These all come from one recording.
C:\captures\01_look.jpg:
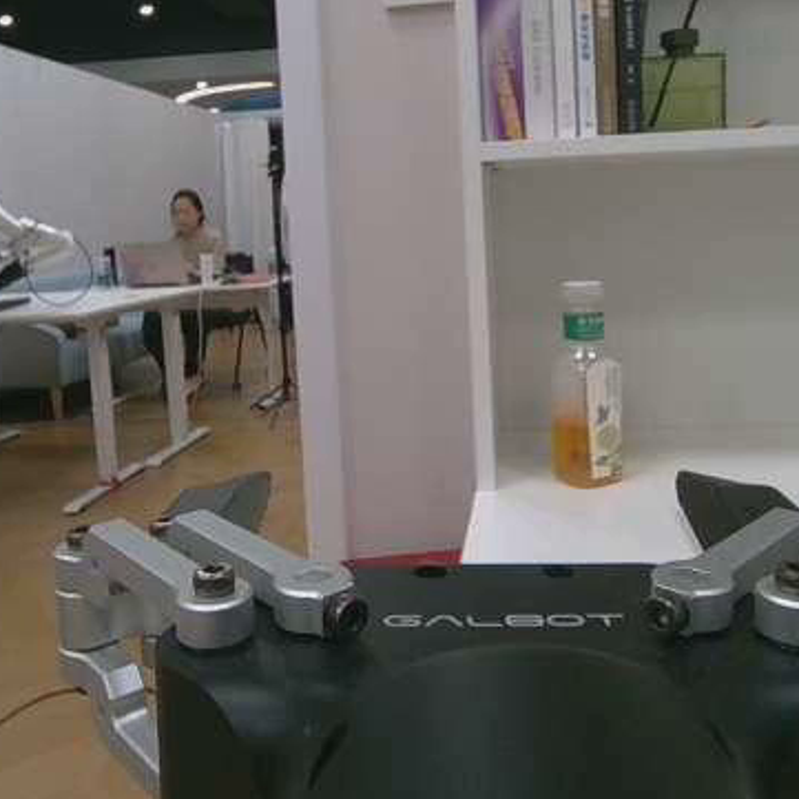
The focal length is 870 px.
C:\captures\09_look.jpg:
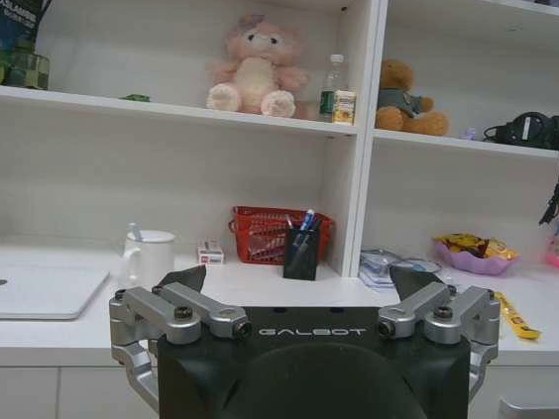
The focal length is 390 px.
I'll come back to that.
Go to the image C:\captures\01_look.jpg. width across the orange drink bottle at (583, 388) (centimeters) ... 6.8
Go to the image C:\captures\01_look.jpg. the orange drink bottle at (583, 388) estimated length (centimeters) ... 20.2
